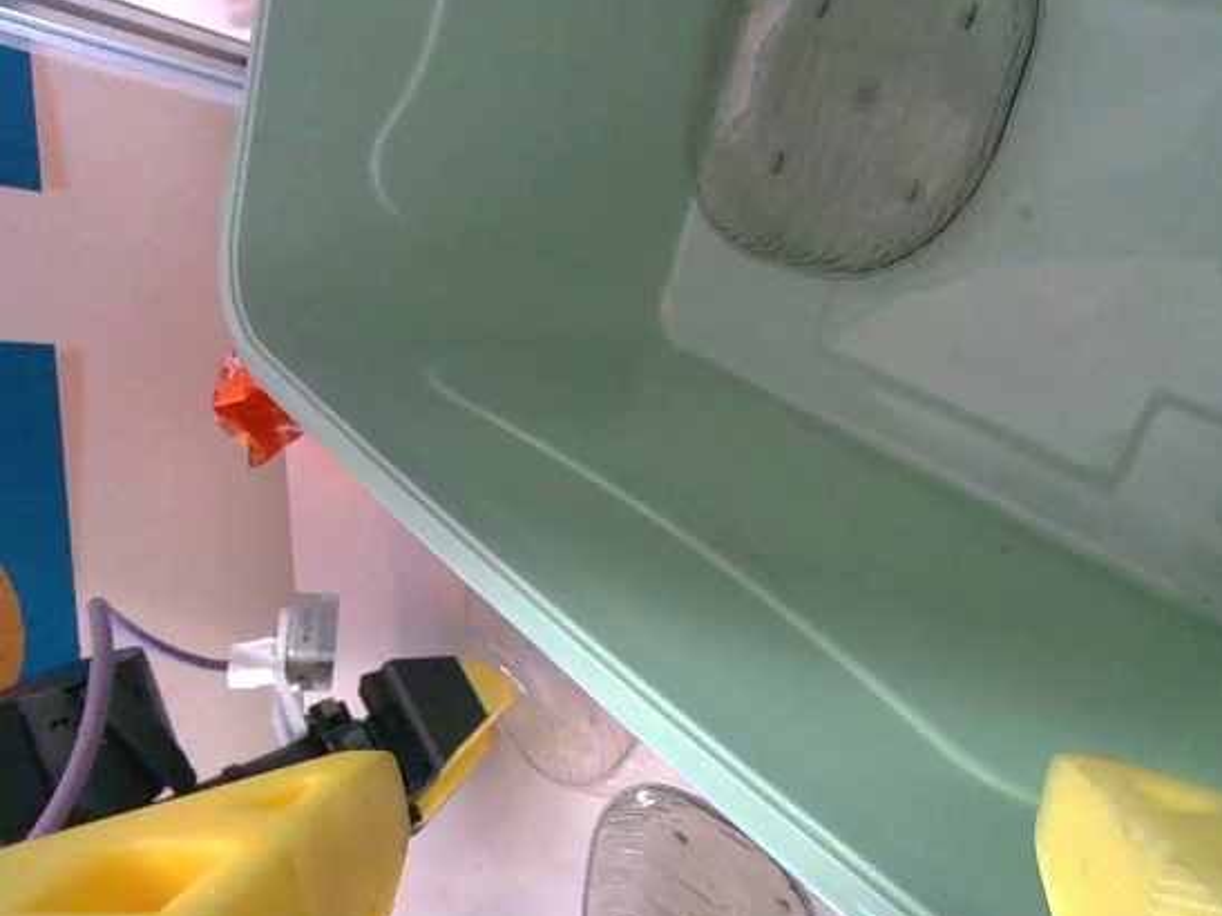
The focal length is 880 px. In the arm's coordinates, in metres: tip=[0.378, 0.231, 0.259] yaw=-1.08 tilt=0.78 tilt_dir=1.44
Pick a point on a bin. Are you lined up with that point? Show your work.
Bin: at (673, 394)
Spot straight below the gripper: (1190, 565)
Error right in the picture ≈ -0.173 m
Error up in the picture ≈ 0.057 m
Picture right, in the arm's axes = (cos(yaw), sin(yaw)) = (cos(-1.08), sin(-1.08)) = (0.471, -0.882)
Picture up, in the arm's axes = (-sin(yaw), cos(yaw)) = (0.882, 0.471)
Move = error right × picture right + error up × picture up = -0.173 × (0.471, -0.882) + 0.057 × (0.882, 0.471) = (-0.031, 0.179) m
New position = tip + move = (0.378, 0.231) + (-0.031, 0.179) = (0.347, 0.410) m
Length of the move = √((-0.031)² + 0.179²) = 0.182 m
Lined up (within 0.02 m)? 0.182 ≥ 0.02, so no
